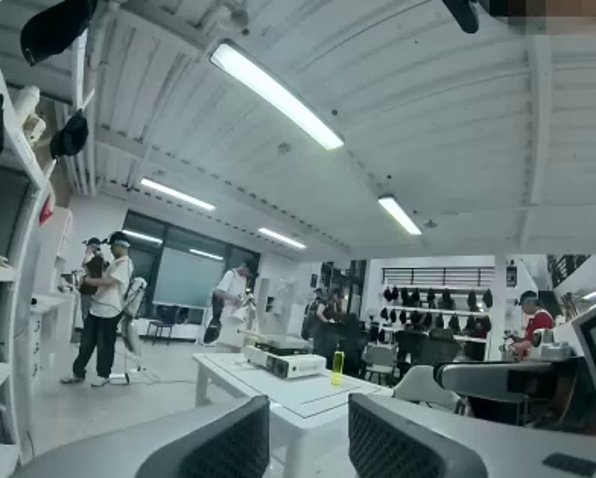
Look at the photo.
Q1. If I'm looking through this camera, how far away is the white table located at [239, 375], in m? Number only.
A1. 0.805

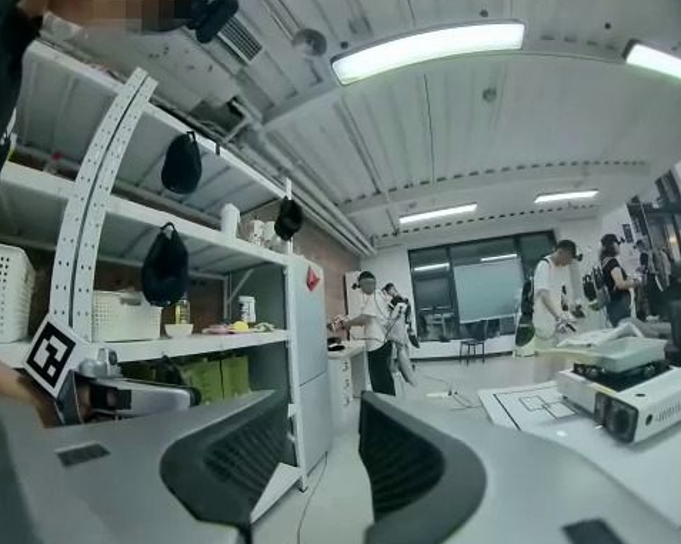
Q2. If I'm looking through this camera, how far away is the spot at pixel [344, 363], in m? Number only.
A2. 2.076

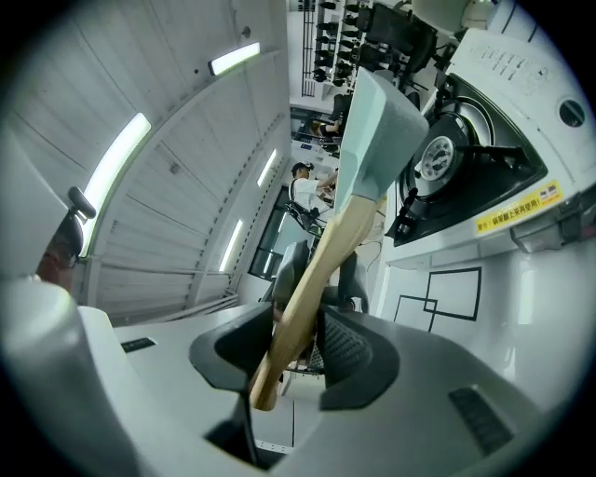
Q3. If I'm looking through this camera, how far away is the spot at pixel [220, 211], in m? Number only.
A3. 2.694

